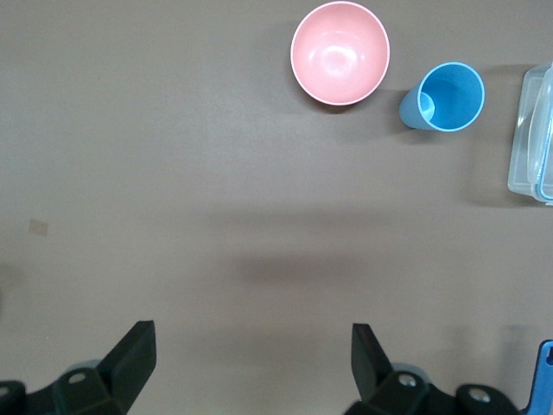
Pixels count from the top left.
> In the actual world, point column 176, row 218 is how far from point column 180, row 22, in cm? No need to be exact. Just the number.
30
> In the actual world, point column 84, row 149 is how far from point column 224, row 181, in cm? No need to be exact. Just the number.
23
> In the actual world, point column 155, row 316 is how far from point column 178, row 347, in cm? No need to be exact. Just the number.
7
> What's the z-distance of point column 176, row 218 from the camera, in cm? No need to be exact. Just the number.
54
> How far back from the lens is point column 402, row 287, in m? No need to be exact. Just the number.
0.55
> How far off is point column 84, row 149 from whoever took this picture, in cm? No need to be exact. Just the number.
52
